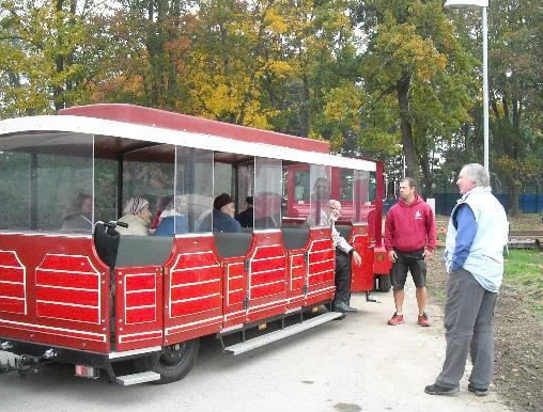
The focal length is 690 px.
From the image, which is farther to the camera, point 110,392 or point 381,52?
point 381,52

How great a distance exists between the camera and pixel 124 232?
6463 millimetres

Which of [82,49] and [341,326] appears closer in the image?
[341,326]

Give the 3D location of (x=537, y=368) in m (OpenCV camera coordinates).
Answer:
(2.69, 1.65, 6.82)

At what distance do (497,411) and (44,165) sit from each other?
14.3 feet

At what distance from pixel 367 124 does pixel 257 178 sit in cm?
2175

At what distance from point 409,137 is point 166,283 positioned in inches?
897

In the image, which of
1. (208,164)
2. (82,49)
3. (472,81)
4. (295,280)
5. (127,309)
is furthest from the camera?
(472,81)

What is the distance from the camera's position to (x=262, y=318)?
24.1ft

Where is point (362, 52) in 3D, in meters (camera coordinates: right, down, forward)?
(3.67, -6.15, 27.66)

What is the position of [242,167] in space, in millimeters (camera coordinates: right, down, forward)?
(-373, -496, 8799)

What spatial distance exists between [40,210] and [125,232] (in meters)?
0.80

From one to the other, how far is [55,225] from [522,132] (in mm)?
42414

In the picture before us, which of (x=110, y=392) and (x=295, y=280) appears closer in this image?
(x=110, y=392)

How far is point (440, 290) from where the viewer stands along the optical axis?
40.7ft

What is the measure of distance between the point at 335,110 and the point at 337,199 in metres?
17.7

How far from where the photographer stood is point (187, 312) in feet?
20.1

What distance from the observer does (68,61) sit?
2217 centimetres

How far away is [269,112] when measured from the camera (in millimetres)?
24883

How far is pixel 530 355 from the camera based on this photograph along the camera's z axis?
733cm

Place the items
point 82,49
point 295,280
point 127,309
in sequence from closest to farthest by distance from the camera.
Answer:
point 127,309 < point 295,280 < point 82,49

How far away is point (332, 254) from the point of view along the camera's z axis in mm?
9084

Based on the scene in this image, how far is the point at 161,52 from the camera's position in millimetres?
22743
